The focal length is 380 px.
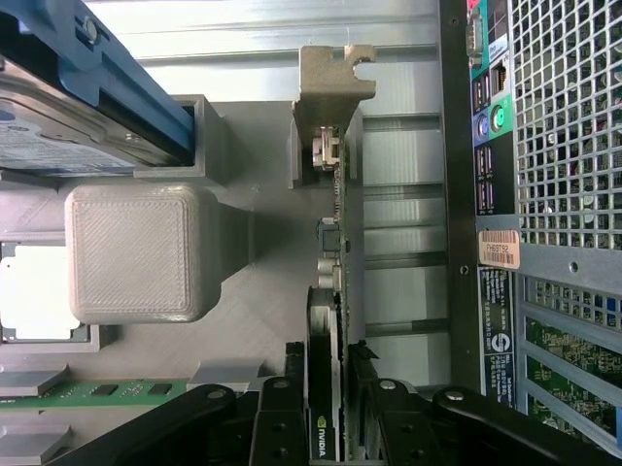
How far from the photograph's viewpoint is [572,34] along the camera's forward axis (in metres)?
0.13

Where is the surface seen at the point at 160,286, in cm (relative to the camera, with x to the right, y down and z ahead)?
(-2.9, 1.0, 7.5)

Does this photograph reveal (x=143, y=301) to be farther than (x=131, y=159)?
No

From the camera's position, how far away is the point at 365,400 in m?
0.10

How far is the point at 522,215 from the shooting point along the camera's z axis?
0.538 ft

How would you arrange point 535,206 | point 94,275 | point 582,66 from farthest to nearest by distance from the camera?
point 535,206, point 582,66, point 94,275

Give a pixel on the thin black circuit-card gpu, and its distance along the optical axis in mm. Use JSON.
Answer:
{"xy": [328, 319], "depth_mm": 140}

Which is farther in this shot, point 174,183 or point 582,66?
point 582,66

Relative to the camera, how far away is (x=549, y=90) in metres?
0.14

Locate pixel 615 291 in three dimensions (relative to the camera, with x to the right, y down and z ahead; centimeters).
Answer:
(9.3, 1.7, 11.5)

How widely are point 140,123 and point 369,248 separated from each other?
141 mm

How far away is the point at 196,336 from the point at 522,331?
0.586ft

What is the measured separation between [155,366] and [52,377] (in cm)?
5.1

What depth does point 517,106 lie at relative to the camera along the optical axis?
16.4 cm

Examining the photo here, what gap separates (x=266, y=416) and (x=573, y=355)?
0.20m

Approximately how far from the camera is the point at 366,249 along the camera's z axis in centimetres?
22.4

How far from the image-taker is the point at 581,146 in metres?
0.13

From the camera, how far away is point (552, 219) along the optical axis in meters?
0.14
